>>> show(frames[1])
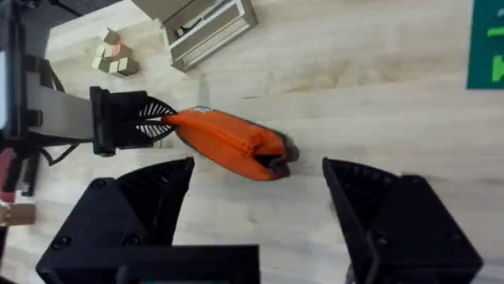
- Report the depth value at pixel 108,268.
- 0.097 meters
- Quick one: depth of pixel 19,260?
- 0.789 meters
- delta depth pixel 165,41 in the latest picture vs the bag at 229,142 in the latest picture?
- 0.182 meters
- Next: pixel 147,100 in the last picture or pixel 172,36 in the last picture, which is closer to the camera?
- pixel 147,100 in the last picture
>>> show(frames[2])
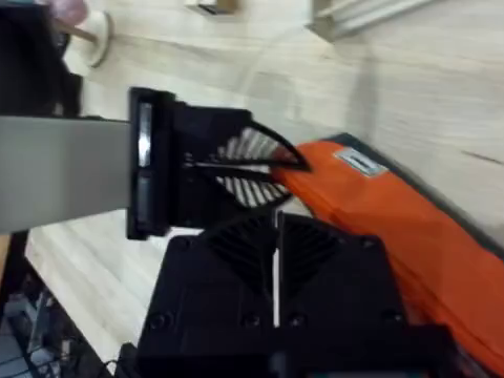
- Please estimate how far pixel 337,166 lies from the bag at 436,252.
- 0.093 meters
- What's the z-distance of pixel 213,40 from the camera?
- 0.494 meters
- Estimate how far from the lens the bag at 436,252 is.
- 0.226 meters
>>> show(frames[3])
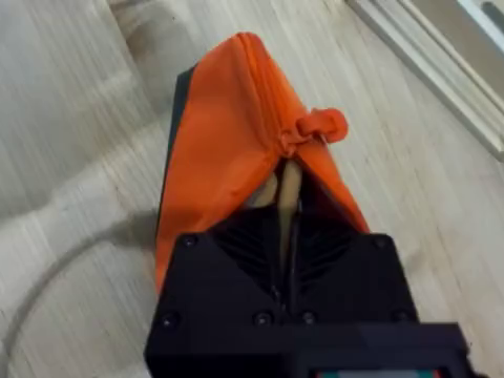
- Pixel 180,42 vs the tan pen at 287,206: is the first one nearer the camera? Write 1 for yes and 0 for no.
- 0
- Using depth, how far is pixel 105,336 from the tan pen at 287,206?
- 0.153 meters
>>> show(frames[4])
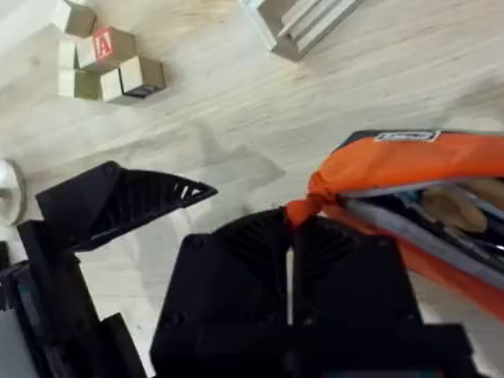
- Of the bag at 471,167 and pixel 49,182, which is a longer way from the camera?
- pixel 49,182
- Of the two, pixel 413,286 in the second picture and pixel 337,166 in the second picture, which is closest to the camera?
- pixel 413,286 in the second picture
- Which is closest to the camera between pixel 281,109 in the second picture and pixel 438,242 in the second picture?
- pixel 438,242 in the second picture
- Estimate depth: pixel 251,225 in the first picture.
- 0.468 meters
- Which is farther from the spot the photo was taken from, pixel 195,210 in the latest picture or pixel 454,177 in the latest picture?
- pixel 195,210 in the latest picture
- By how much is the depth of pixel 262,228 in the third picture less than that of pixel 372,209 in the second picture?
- 0.072 meters
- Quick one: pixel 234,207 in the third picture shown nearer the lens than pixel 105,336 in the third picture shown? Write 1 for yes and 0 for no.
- 1
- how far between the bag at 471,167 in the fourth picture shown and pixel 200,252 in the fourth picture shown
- 0.137 meters
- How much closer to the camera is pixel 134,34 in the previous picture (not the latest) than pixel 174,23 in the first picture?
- 0.347 meters
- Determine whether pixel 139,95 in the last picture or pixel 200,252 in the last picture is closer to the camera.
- pixel 200,252 in the last picture
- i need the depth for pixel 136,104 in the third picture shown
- 0.260 meters
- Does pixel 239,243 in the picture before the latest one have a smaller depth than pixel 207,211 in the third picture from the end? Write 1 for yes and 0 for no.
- 1
